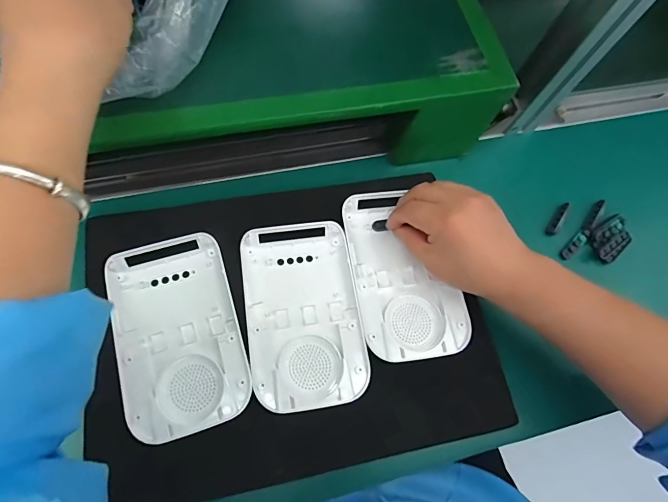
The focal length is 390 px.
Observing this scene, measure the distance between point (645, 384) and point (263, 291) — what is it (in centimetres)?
29.4

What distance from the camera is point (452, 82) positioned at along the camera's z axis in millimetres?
337

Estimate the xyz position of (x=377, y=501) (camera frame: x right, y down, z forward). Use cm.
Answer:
(3.8, 22.1, 35.2)

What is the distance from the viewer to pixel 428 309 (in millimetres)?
360

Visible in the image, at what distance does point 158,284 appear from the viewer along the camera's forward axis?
0.341m

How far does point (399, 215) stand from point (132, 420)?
26.8cm

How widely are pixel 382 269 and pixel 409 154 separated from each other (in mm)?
132

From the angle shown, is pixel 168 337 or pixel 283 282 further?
pixel 283 282

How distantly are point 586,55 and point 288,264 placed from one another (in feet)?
1.082

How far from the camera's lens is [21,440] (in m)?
0.158

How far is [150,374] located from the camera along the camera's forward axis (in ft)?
1.021

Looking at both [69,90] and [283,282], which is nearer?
[69,90]

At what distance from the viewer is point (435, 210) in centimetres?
32.0

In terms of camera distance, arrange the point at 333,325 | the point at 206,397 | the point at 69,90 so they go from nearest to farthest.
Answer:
the point at 69,90
the point at 206,397
the point at 333,325

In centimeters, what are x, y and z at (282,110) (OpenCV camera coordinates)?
(-4.6, -12.3, 33.9)

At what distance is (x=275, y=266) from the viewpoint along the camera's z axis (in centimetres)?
36.0

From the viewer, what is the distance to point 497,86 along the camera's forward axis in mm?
340

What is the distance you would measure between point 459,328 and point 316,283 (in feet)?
0.438

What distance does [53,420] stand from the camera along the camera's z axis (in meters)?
0.171

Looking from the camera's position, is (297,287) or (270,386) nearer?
(270,386)

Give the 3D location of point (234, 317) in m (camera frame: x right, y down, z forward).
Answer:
(-0.083, 0.056, 0.327)

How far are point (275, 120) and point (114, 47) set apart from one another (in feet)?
0.467

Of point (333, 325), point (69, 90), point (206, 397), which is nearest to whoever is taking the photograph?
point (69, 90)
